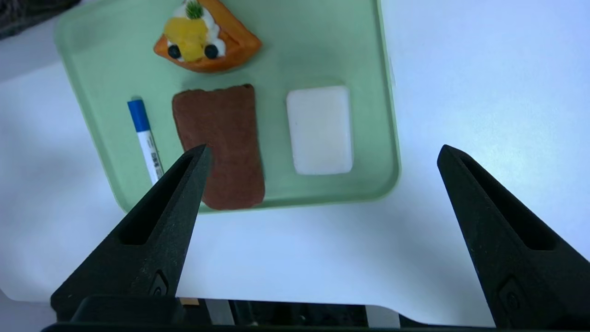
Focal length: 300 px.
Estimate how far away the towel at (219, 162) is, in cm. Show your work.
Real span ≈ 11.8 cm
Opposite edges: (212, 91), (225, 210)
Span in pixels = √((225 - 212)² + (210 - 91)²) = 120 px
Distance = focal length × real span / span in pixels = 300 × 11.8 / 120 = 29.5 cm
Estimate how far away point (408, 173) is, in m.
0.30
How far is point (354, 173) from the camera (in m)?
0.32
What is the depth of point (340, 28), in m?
0.28
